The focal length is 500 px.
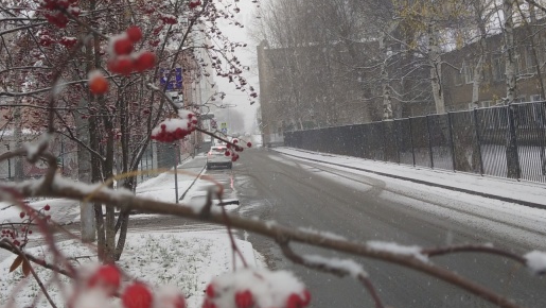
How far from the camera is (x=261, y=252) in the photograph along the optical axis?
28.2 ft

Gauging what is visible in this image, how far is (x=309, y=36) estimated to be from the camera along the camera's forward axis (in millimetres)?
36386

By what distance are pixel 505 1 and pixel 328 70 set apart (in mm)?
21329

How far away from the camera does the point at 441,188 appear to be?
14736 millimetres

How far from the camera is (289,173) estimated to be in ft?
73.4

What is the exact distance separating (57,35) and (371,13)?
64.5ft

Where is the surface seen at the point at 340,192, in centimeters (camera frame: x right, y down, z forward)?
(196, 115, 1485)

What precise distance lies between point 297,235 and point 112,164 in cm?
492

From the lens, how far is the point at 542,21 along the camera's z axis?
16275 millimetres

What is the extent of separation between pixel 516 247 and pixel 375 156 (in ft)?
61.9

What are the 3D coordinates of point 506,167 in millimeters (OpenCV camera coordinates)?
(6786, 407, 15406)

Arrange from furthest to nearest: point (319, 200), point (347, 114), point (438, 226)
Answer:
1. point (347, 114)
2. point (319, 200)
3. point (438, 226)

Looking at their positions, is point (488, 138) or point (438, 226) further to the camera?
point (488, 138)

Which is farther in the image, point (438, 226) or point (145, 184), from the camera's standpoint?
point (145, 184)

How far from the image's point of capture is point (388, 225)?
9.59 meters

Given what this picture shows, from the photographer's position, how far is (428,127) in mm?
19657

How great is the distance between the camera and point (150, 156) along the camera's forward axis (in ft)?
76.6

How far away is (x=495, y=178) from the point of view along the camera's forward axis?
616 inches

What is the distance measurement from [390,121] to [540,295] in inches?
726

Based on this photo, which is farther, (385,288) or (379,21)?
(379,21)

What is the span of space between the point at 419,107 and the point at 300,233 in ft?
132

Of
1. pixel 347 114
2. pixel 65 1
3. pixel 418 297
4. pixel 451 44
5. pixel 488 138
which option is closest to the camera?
pixel 65 1

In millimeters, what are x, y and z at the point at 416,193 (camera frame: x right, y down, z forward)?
(3849, 1093, 13970)
